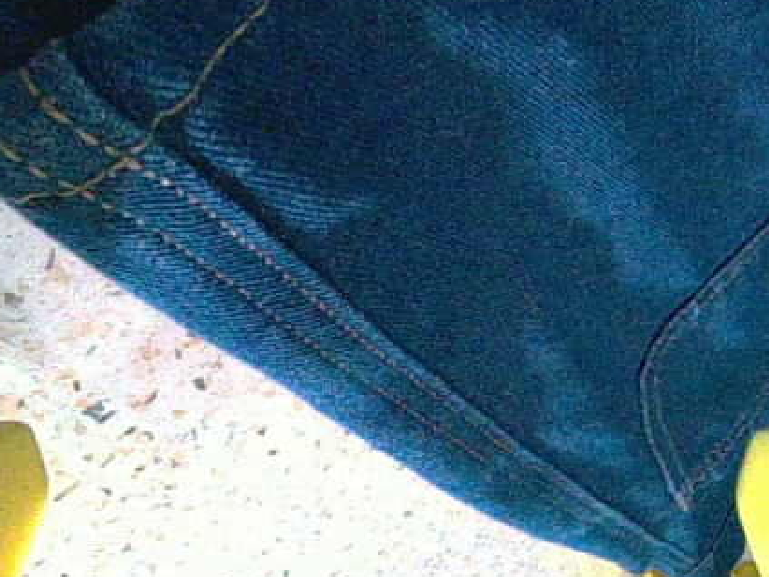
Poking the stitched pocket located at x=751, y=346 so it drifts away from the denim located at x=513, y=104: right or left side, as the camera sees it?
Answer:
left
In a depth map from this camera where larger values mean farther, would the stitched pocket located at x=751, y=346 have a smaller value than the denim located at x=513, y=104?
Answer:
no
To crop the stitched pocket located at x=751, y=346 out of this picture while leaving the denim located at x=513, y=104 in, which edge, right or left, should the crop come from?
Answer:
right
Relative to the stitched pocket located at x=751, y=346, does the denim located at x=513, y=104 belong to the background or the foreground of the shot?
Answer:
the foreground
